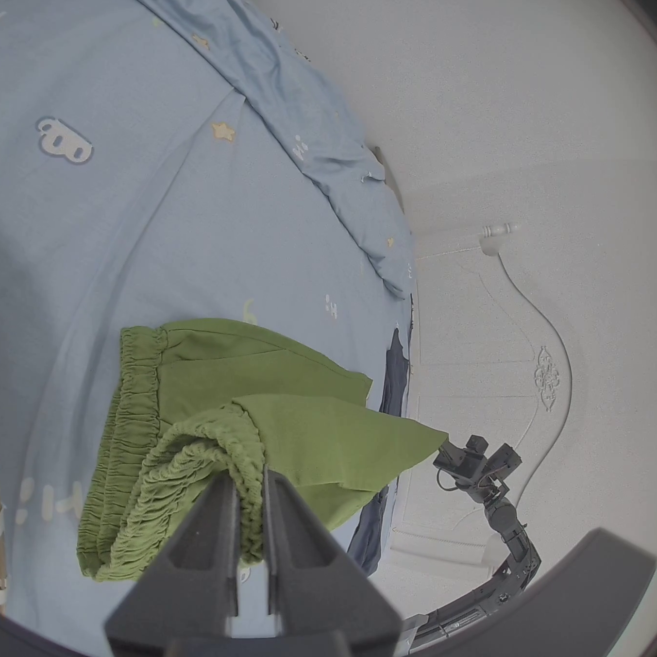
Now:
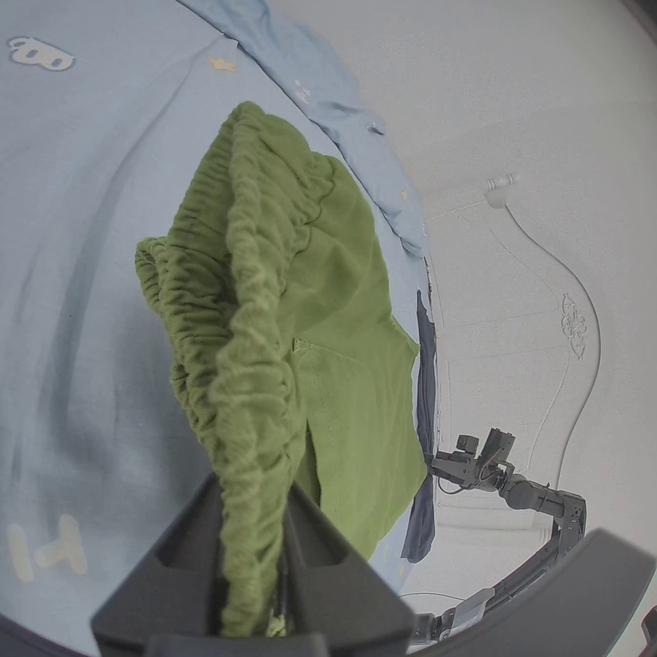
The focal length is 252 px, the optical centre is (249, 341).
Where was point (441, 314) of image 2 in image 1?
[418, 351]
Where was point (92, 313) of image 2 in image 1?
[104, 368]
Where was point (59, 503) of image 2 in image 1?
[75, 474]
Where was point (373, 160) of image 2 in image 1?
[362, 210]
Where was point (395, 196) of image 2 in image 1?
[380, 243]
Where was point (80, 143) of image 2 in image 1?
[97, 244]
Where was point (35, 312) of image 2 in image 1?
[71, 368]
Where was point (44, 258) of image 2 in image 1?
[76, 334]
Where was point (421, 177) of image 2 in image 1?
[422, 215]
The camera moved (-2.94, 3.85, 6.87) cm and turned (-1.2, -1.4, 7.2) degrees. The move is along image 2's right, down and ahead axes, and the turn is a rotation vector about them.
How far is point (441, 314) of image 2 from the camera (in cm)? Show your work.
In image 1: (418, 351)
Lens distortion: too large to triangulate
Depth ≈ 86.3 cm
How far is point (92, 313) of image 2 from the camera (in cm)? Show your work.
In image 1: (104, 368)
Lens distortion: too large to triangulate
Depth ≈ 9.2 cm
